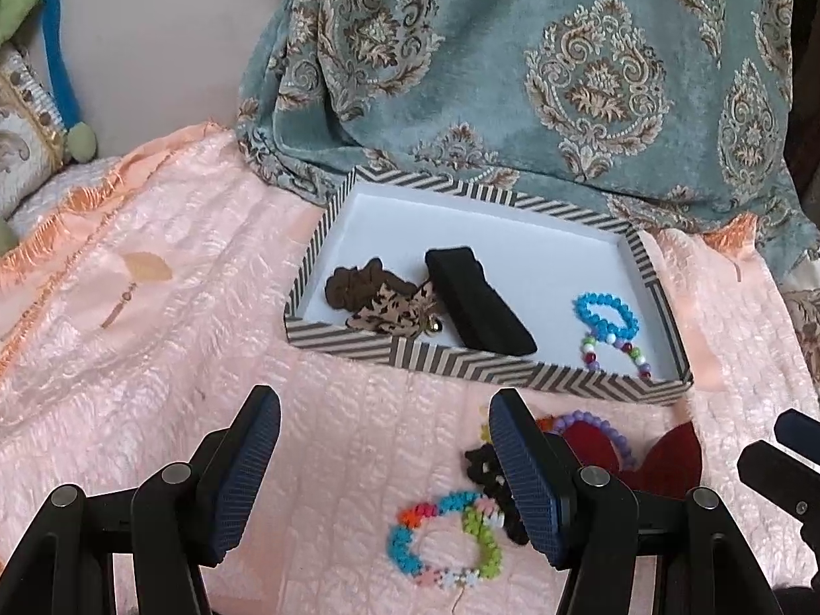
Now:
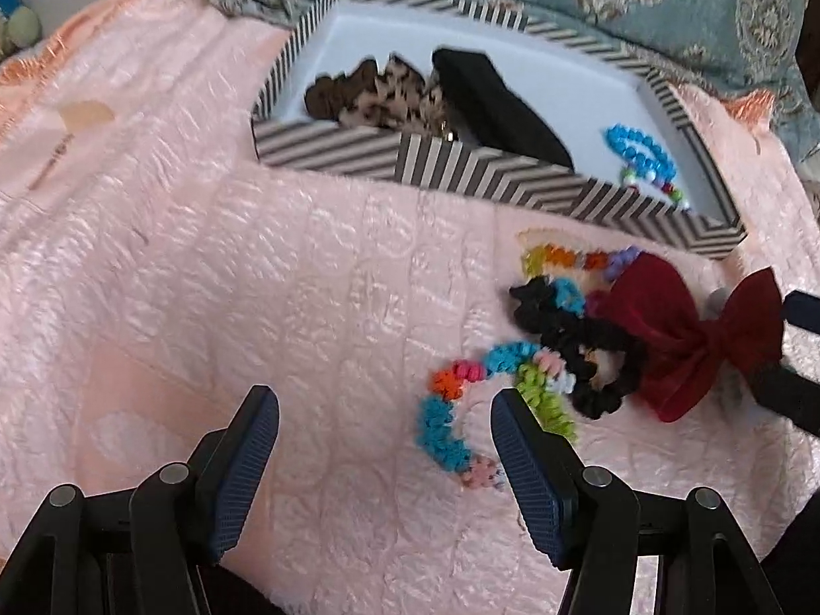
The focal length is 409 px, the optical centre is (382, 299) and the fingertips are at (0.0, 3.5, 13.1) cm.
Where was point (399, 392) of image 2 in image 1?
[378, 521]
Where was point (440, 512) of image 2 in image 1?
[398, 600]
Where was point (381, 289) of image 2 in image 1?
[371, 450]
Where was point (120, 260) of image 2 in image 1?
[184, 409]
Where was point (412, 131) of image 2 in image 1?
[401, 333]
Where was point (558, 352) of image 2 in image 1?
[494, 498]
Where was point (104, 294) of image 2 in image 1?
[173, 433]
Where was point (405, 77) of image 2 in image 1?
[394, 296]
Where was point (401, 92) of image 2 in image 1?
[392, 305]
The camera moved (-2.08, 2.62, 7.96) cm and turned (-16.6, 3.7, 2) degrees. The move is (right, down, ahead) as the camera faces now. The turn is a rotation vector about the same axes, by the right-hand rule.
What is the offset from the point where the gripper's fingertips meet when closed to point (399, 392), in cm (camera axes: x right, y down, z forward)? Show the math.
Match in image 1: (378, 521)
Lens distortion: large, but it mostly cancels out here
With the camera's turn undone = (378, 521) rotated by (16.6, -3.7, -2) degrees = (358, 386)
Disparity in x = 358 - 399 = -41 px
Pixels from centre = 358 - 382 = -24 px
Depth = (focal length × move right - pixels from centre × move ahead) / disparity = (409 × (-2.08) - (-24) × 7.96) / (-41) = (-850.72 - (-191.04)) / (-41) = -659.68 / (-41) = 16.1 cm
Right of the camera = (x - centre x) × depth / focal length = (399 - 382) × 16.1 / 409 = 0.7 cm
Down from the camera = (y - centre y) × depth / focal length = (392 - 299) × 16.1 / 409 = 3.7 cm
From the fingertips = (right, down, depth) - fingertips = (0.7, 3.7, 16.1) - (0.0, 3.5, 13.1) = (0.7, 0.2, 3.0) cm
Would the fingertips close on that exact spot? no
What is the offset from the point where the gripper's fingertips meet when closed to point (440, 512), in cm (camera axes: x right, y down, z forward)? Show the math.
Match in image 1: (398, 600)
Lens distortion: too large to triangulate
Estimated depth ≈ 13.6 cm
Right of the camera ≈ 2.1 cm
Down from the camera ≈ 7.9 cm
From the fingertips = (right, down, depth) - fingertips = (2.1, 7.9, 13.6) - (0.0, 3.5, 13.1) = (2.1, 4.4, 0.5) cm
Would the fingertips close on that exact spot? no
